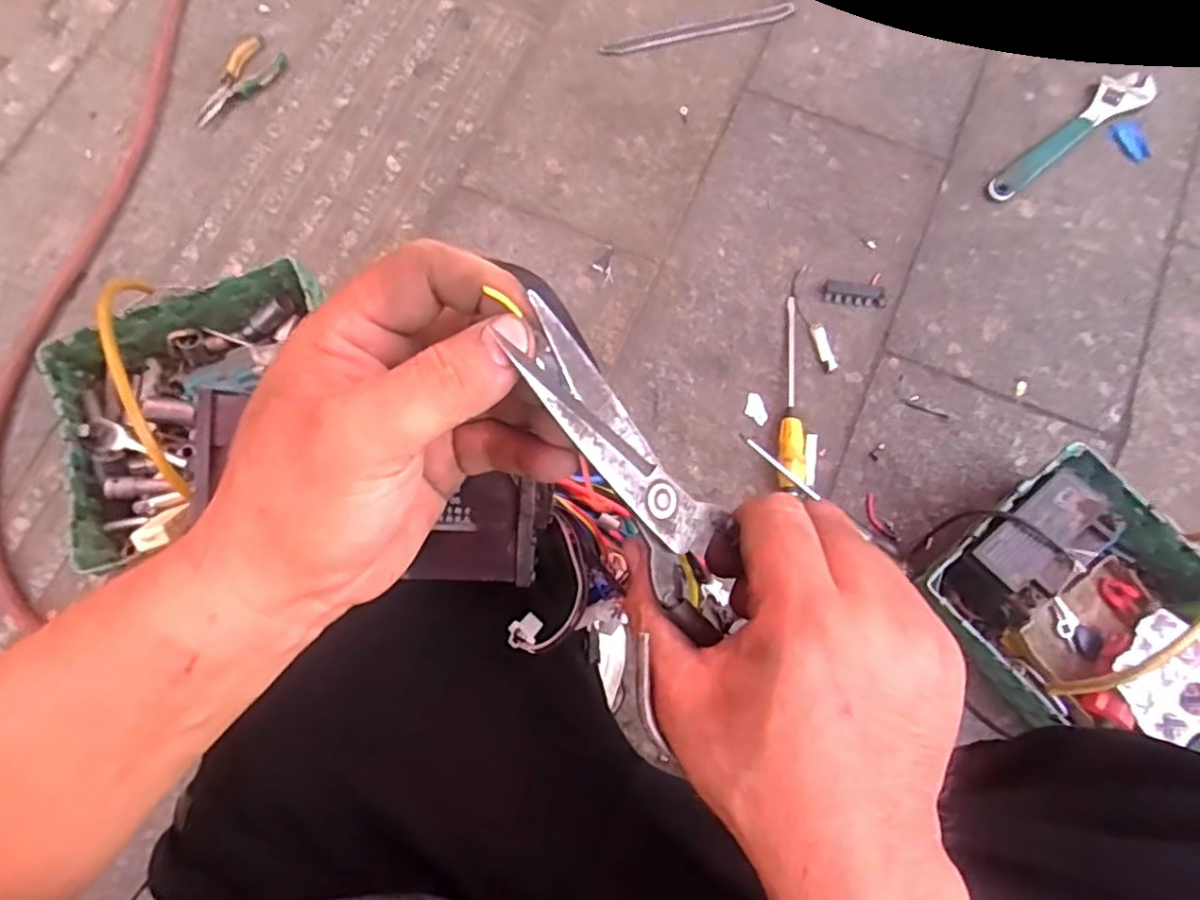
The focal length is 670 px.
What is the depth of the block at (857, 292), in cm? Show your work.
Edge pixels: (820, 290), (886, 298)
Real size across the view: about 8.4 cm
Size in pixels = sqrt((886 - 820)^2 + (298 - 290)^2) = 66 px
Depth = focal length * real size / size in pixels = 670 * 8.4 / 66 = 85.3 cm
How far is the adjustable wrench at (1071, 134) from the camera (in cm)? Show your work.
Edge pixels: (985, 189), (1151, 75)
Real size across the view: about 27.4 cm
Size in pixels = sqrt((1151 - 985)^2 + (189 - 75)^2) = 201 px
Depth = focal length * real size / size in pixels = 670 * 27.4 / 201 = 91.3 cm
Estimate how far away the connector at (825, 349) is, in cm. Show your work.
Edge pixels: (814, 324), (831, 373)
Real size across the view: about 6.5 cm
Size in pixels = sqrt((831 - 814)^2 + (373 - 324)^2) = 52 px
Depth = focal length * real size / size in pixels = 670 * 6.5 / 52 = 83.8 cm
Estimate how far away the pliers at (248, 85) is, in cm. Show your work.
Edge pixels: (264, 42), (197, 125)
Real size across the view: about 15.3 cm
Size in pixels = sqrt((264 - 197)^2 + (125 - 42)^2) = 107 px
Depth = focal length * real size / size in pixels = 670 * 15.3 / 107 = 95.8 cm
